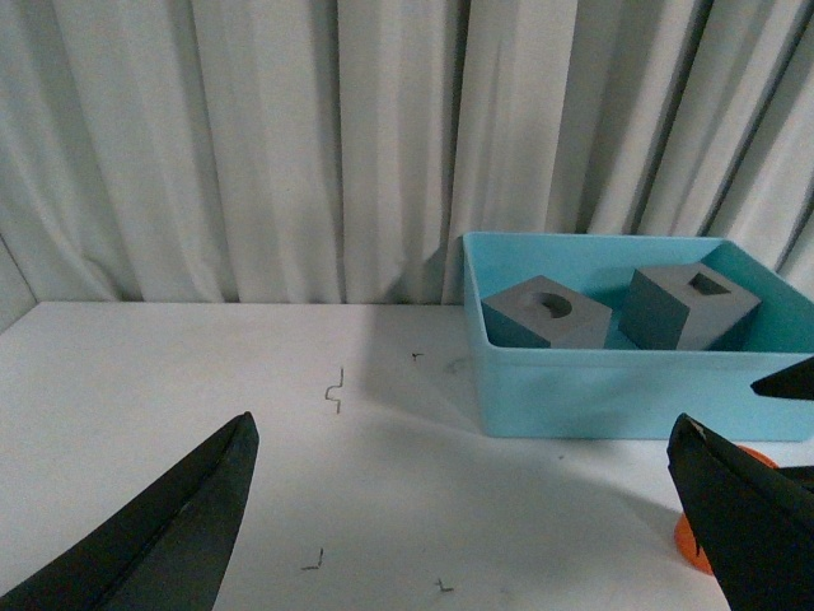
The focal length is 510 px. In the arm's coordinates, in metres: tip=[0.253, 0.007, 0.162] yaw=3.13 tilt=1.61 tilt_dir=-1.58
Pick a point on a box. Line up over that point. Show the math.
Box: at (611, 395)
Going straight down, the gripper lands: below the picture
Offset right in the picture ≈ 0.168 m
Offset up in the picture ≈ 0.262 m
Picture right, in the arm's axes = (cos(yaw), sin(yaw)) = (cos(3.13), sin(3.13)) = (-1.000, 0.012)
Picture up, in the arm's axes = (-sin(yaw), cos(yaw)) = (-0.012, -1.000)
Move = offset right · picture right + offset up · picture up = 0.168 · (-1.000, 0.012) + 0.262 · (-0.012, -1.000) = (-0.171, -0.260) m
Goal = tip + move = (0.253, 0.007) + (-0.171, -0.260) = (0.082, -0.253) m
Distance to move = √((-0.171)² + (-0.260)²) = 0.311 m
Lined up before moving (within 0.02 m)? 0.311 ≥ 0.02, so no
